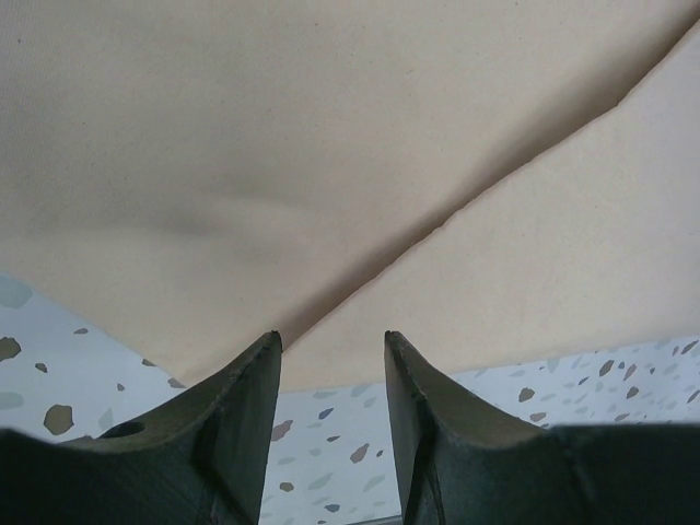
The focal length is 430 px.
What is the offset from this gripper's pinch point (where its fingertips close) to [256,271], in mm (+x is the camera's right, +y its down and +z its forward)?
(-39, -22, 51)

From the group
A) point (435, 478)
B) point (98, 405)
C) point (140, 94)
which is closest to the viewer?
point (435, 478)

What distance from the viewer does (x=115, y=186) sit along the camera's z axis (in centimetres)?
16.0

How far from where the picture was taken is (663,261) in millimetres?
300

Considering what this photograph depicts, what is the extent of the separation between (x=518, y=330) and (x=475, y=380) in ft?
0.158

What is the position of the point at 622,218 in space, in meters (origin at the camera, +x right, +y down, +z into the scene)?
(0.168, -0.030, 0.266)

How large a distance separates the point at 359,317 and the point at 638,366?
1.014 ft

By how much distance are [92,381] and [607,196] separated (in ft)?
0.973

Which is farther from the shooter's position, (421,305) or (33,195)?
(421,305)

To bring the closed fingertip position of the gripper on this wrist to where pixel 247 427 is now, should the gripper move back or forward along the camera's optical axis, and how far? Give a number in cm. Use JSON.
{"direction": "back", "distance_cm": 5.4}

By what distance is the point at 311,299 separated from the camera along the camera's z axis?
21.9 cm

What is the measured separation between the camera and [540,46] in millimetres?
190

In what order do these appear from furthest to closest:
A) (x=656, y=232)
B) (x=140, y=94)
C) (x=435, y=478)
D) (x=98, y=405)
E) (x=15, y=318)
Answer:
(x=656, y=232), (x=98, y=405), (x=15, y=318), (x=140, y=94), (x=435, y=478)

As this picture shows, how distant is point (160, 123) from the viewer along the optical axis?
15.4 centimetres

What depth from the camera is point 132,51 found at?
140 mm

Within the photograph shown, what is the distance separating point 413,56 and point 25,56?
0.135m

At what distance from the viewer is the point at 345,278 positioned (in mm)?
220

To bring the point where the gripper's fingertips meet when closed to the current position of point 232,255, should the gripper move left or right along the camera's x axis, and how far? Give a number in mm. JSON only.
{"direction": "left", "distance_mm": 48}

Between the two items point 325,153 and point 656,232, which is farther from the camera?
point 656,232

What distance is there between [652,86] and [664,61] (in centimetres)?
1.2

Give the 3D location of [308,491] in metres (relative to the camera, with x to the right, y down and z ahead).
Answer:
(-0.035, 0.164, 0.308)

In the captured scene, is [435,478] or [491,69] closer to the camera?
[435,478]

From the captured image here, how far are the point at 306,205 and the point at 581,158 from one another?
15.4cm

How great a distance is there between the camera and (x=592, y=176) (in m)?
0.241

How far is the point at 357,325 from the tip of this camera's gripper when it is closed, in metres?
0.091

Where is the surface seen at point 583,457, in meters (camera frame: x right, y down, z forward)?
(0.017, 0.015, 0.032)

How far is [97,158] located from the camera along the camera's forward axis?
0.153 meters
